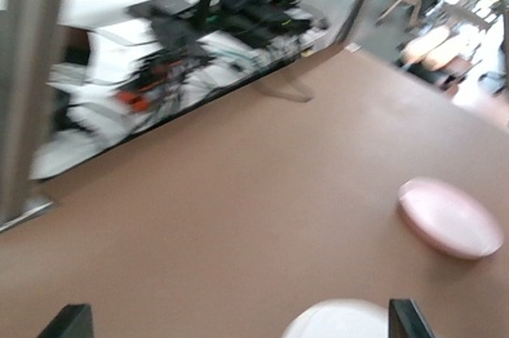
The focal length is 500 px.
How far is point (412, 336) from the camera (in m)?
0.125
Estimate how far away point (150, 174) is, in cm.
69.5
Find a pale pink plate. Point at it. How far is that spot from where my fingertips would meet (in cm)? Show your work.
Where the fingertips would meet: at (243, 312), depth ≈ 16.4 cm
Pale pink plate: at (442, 213), depth ≈ 87.6 cm
Ahead = object depth - fingertip depth = 87.6 - 16.4 = 71.2 cm
Right of the fingertips ≈ 30.3 cm
Down from the fingertips ≈ 9.7 cm
Straight-line distance = √(ahead² + right² + down²) = √(71.2² + 30.3² + 9.7²) = 78.0 cm
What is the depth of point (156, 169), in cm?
70.9
